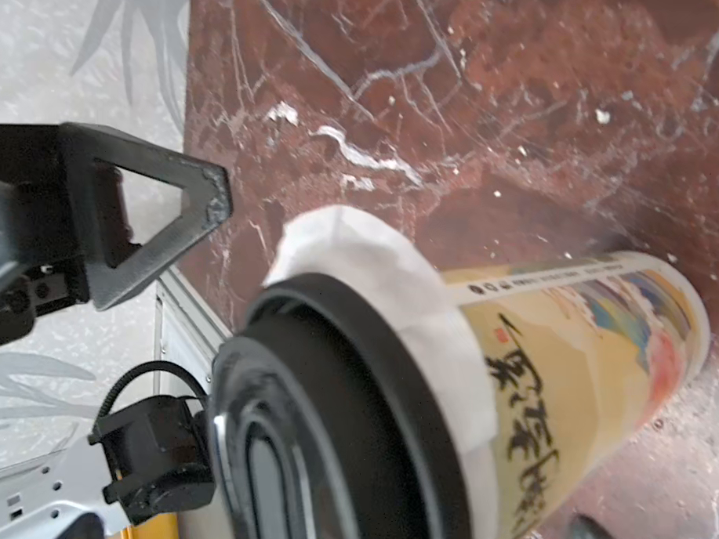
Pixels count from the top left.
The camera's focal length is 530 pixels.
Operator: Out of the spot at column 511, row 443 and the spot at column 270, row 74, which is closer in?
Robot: the spot at column 511, row 443
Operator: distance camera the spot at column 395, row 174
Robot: 35 centimetres
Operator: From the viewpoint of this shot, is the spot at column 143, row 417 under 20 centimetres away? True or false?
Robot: false
